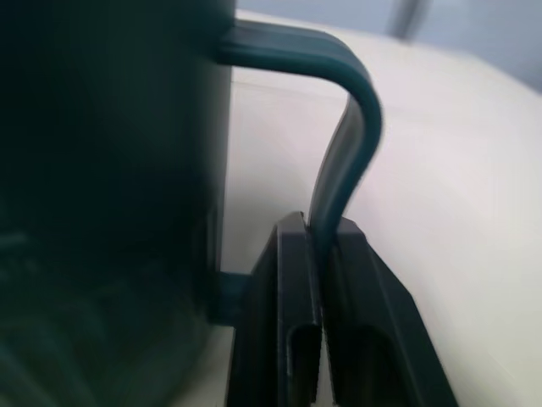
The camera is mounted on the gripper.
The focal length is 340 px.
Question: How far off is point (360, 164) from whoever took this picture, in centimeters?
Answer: 6.3 cm

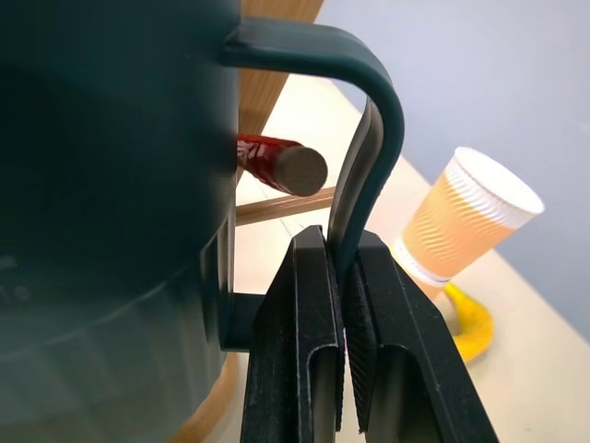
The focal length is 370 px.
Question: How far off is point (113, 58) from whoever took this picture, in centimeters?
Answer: 4.6 cm

